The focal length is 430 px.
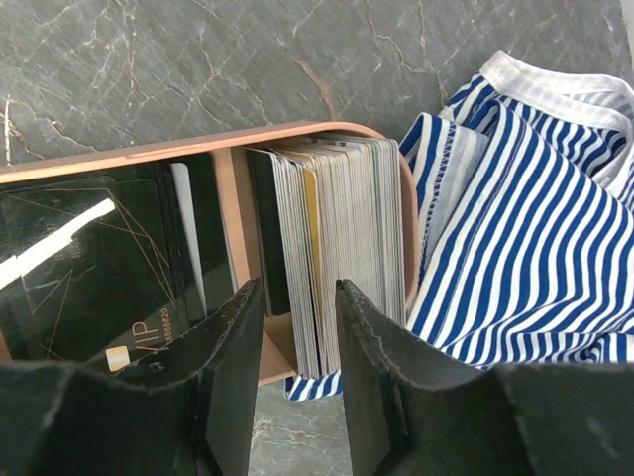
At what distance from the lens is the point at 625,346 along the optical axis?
275 mm

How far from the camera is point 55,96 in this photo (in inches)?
6.33

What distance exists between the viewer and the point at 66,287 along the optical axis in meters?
0.17

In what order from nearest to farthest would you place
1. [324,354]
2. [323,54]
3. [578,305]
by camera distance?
[324,354], [323,54], [578,305]

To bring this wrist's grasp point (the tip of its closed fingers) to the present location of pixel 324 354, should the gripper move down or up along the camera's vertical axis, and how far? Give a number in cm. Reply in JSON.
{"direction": "down", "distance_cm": 2.8}

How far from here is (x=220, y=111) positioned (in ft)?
0.60

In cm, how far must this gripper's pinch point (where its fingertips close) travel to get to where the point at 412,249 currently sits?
5.6

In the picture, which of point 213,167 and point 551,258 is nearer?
point 213,167

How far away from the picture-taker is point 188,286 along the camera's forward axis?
0.19 meters

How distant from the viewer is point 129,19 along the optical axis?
0.534ft

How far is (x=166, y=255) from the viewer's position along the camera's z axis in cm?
18.0

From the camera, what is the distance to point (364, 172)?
5.92 inches

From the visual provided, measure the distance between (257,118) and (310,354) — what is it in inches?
4.11

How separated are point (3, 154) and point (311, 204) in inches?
4.77

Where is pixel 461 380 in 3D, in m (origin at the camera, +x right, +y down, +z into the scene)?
(0.022, 0.021, 0.065)

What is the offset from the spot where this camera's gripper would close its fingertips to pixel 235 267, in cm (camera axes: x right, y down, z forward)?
(-3.2, -0.4, 5.1)

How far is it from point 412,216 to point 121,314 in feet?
0.42

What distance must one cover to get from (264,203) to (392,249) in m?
0.05

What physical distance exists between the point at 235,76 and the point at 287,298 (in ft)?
0.32

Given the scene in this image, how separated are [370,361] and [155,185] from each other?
0.411 feet

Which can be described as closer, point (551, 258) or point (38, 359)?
point (38, 359)

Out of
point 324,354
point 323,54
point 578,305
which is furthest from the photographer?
point 578,305

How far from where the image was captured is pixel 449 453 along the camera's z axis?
0.157ft

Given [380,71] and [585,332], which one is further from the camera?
[585,332]

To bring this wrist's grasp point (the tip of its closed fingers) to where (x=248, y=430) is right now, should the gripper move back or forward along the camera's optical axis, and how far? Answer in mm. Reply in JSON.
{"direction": "back", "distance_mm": 38}

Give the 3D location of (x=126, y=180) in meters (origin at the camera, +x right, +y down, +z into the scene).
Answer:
(-0.074, -0.022, 0.164)

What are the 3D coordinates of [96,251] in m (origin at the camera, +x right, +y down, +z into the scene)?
(-0.088, 0.005, 0.166)
